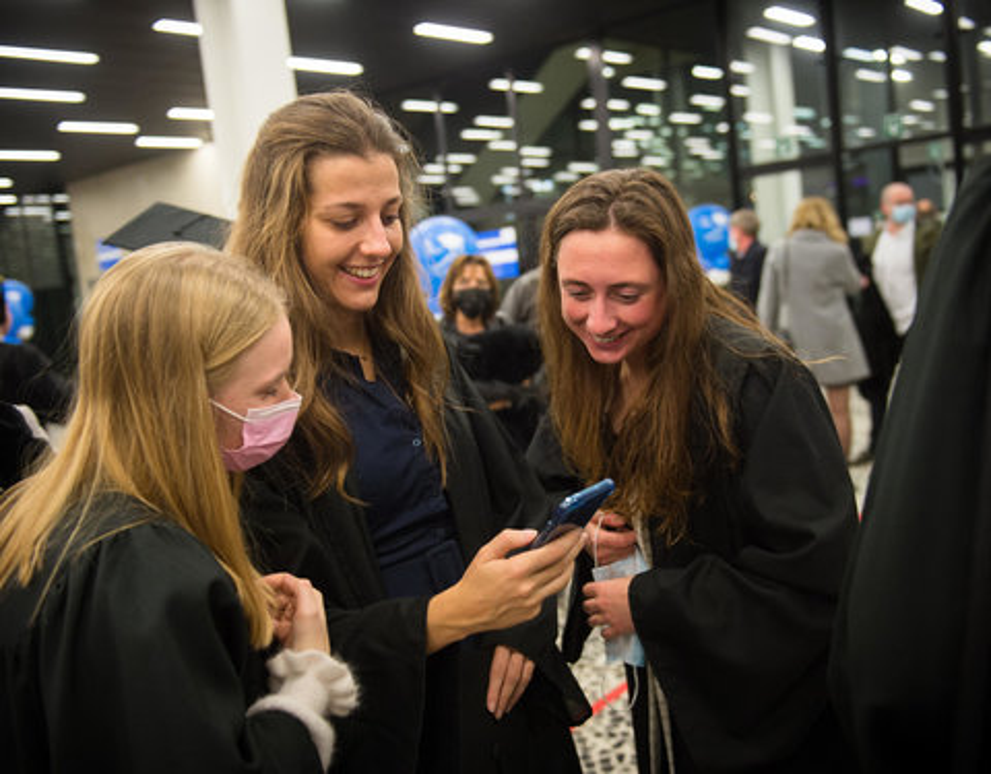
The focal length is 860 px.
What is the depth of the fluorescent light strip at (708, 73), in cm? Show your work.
Edge pixels: (691, 71), (723, 75)
Actual span ~ 37.1 cm
Span in the image = sqrt((723 - 691)**2 + (75 - 71)**2) = 32 px
Distance = focal length * actual span / span in the image = 860 * 37.1 / 32 = 997.1 cm
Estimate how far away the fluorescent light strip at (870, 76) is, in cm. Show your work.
Edge pixels: (853, 73), (892, 78)
Actual span ~ 40.1 cm
Span in the image = sqrt((892 - 853)**2 + (78 - 73)**2) = 39 px
Distance = focal length * actual span / span in the image = 860 * 40.1 / 39 = 884.3 cm
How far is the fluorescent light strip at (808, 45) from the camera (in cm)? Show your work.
Edge pixels: (792, 40), (825, 47)
Actual span ~ 36.1 cm
Span in the image = sqrt((825 - 792)**2 + (47 - 40)**2) = 34 px
Distance = focal length * actual span / span in the image = 860 * 36.1 / 34 = 913.1 cm
